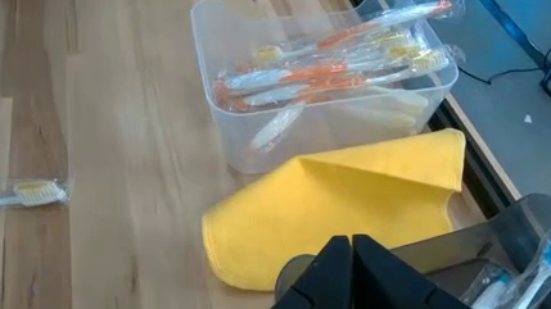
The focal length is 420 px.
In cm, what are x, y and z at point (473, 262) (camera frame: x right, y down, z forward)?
(15.3, 8.4, 30.4)

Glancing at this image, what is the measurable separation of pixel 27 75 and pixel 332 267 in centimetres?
42.8

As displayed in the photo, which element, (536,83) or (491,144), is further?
(536,83)

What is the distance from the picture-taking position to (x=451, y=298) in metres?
0.066

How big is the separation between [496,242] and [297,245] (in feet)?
0.505

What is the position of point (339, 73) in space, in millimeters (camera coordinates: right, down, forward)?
(57, -71, 366)

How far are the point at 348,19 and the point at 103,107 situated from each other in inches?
11.14

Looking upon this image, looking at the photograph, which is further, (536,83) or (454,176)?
(536,83)

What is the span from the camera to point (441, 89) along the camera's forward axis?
315 mm

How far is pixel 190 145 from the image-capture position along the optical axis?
1.220 ft

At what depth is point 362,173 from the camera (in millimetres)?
315

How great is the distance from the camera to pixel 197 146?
37.1 centimetres

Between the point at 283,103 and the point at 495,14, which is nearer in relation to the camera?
the point at 283,103

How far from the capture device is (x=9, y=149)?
0.365 m

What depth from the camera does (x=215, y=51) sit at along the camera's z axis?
39.6 cm

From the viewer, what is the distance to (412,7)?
361 millimetres

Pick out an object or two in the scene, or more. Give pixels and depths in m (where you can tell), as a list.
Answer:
- clear bin [320,68]
- grey bin [533,262]: 0.238 m

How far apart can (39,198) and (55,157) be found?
1.68 inches
